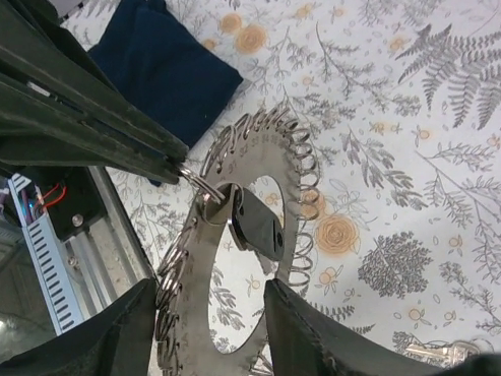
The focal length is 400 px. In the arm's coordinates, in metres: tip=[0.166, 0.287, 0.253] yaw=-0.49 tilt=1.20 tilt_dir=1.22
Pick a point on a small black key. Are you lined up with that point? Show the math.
Small black key: pixel (257, 231)
Where the gripper would land if it went straight down: (215, 287)
Gap right in the image ~ 0.012 m
Gap up in the image ~ 0.028 m
Image right, in the arm's axes = (cos(yaw), sin(yaw)) = (cos(-0.49), sin(-0.49)) = (0.882, -0.471)
Image up, in the arm's axes = (-sin(yaw), cos(yaw)) = (0.471, 0.882)
Move = gap right * image right + gap up * image up = 0.012 * (0.882, -0.471) + 0.028 * (0.471, 0.882) = (0.024, 0.019) m
Goal = tip + move = (0.166, 0.287) + (0.024, 0.019) = (0.190, 0.306) m
Distance to move = sqrt(0.024**2 + 0.019**2) = 0.031 m
Lined up (within 0.02 m)? 0.031 >= 0.02, so no
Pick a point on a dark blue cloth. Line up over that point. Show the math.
Dark blue cloth: pixel (159, 66)
Where the gripper would land if it went straight down: (215, 287)
Gap right in the image ~ -0.140 m
Gap up in the image ~ 0.298 m
Image right, in the arm's axes = (cos(yaw), sin(yaw)) = (cos(-0.49), sin(-0.49)) = (0.882, -0.471)
Image up, in the arm's axes = (-sin(yaw), cos(yaw)) = (0.471, 0.882)
Move = gap right * image right + gap up * image up = -0.140 * (0.882, -0.471) + 0.298 * (0.471, 0.882) = (0.017, 0.329) m
Goal = tip + move = (0.166, 0.287) + (0.017, 0.329) = (0.183, 0.616) m
Distance to move = sqrt(0.017**2 + 0.329**2) = 0.329 m
Already lined up (within 0.02 m)? 0.329 >= 0.02, so no
